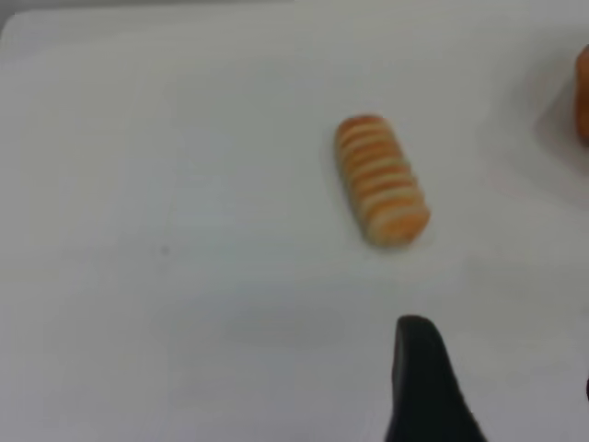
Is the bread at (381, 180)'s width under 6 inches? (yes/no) Yes.
